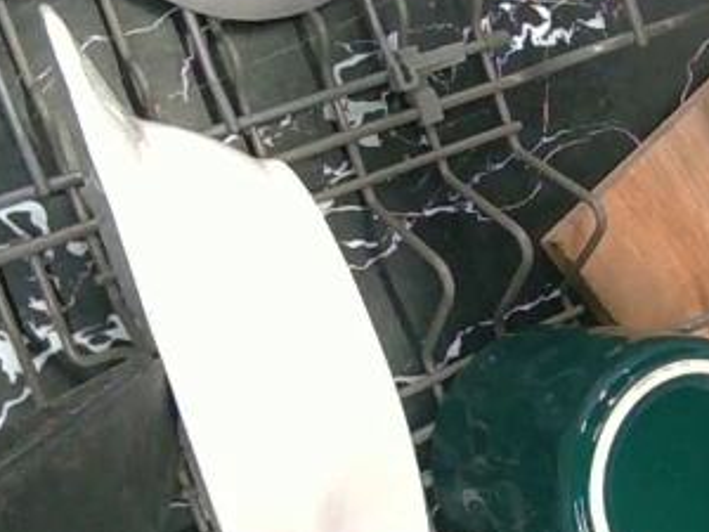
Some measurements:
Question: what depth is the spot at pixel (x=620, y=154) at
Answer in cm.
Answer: I'd say 37.8 centimetres.

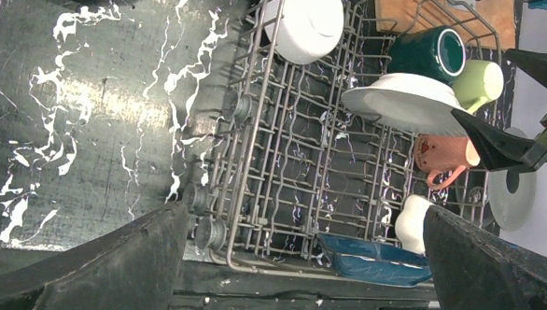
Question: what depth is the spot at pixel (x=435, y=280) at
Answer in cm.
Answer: I'd say 13.0 centimetres.

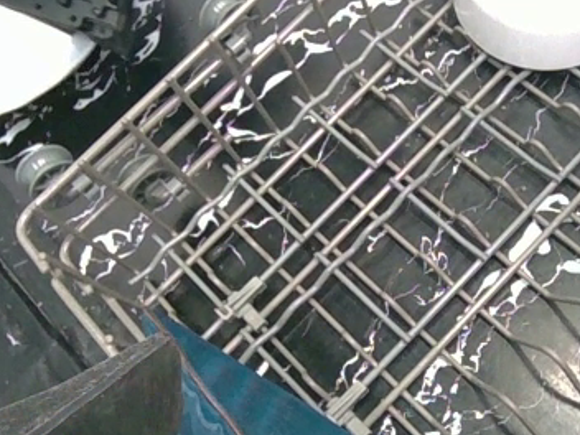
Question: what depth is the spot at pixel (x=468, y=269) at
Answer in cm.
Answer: I'd say 37.3 centimetres.

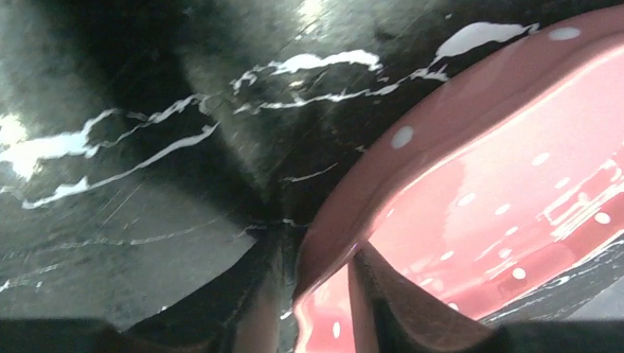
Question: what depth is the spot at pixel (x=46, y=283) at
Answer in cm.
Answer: I'd say 12.1 centimetres.

